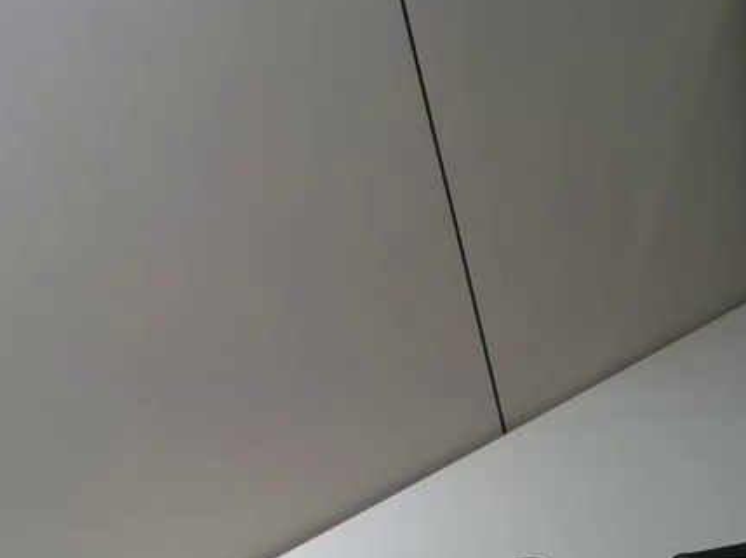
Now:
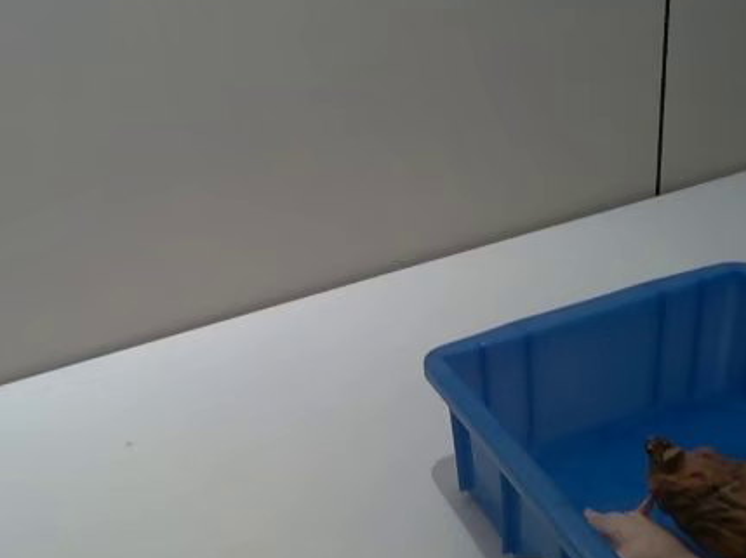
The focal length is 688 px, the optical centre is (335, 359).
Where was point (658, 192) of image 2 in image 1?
[504, 428]
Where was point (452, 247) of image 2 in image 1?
[313, 527]
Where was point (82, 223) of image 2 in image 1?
out of view
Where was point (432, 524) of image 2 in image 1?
out of view
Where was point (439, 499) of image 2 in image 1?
out of view
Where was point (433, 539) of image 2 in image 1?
out of view
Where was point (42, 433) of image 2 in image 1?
out of view
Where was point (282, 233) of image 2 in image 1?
[130, 557]
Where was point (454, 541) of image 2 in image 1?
out of view
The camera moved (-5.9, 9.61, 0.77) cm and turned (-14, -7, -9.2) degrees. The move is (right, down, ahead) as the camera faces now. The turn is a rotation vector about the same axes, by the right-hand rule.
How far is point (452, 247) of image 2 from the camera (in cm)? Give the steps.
Same point in image 1: (313, 527)
Lens distortion: small
With the camera's turn undone = (313, 527) rotated by (14, 7, 9.2) degrees = (384, 358)
Disparity in y = 358 - 247 = 111 px
Pixels from centre = 358 - 359 = -1 px
Depth = (focal length * move down - pixels from centre * move ahead) / disparity = (688 * 9.61 - (-1) * 0.77) / 111 = (6611.68 - (-0.77)) / 111 = 6612.45 / 111 = 59.6 cm
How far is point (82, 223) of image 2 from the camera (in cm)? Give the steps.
Same point in image 1: out of view, so can't triangulate
Estimated depth ≈ 48.6 cm
